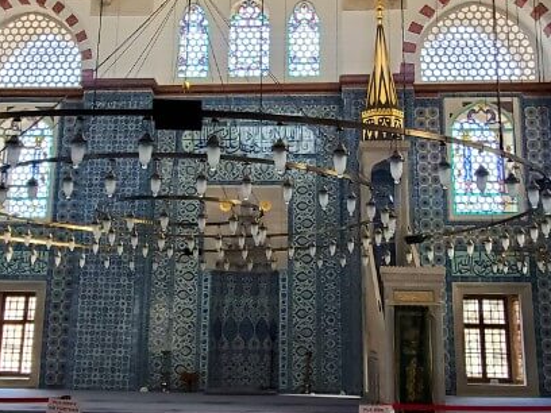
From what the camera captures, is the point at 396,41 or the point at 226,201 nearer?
the point at 226,201

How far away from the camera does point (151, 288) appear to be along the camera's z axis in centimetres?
1119

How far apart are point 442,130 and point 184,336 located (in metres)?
5.41

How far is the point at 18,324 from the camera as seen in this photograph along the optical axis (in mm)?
11701

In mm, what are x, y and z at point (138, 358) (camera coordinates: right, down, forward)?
(-2129, 2354, 10911)

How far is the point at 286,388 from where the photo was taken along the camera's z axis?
1099 cm

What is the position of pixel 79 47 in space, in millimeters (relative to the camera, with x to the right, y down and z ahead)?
(-3442, -2781, 12141)

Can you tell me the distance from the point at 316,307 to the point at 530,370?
3.40m

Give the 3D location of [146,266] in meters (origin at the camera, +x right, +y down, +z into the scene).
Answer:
(-2.06, 0.96, 11.20)

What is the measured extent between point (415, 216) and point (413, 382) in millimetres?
4124

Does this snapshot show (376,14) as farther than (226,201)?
Yes

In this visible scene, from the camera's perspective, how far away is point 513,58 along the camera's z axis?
12.4m

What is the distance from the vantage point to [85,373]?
10.9m

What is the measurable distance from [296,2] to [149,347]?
6401 mm

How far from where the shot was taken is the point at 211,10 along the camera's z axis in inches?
488

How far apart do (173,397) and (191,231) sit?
8.83 feet

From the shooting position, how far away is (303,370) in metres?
11.0

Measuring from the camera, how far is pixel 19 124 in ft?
39.8

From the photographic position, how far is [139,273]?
11.1 meters

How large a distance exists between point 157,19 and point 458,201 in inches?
233

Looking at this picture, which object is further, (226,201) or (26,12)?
(26,12)
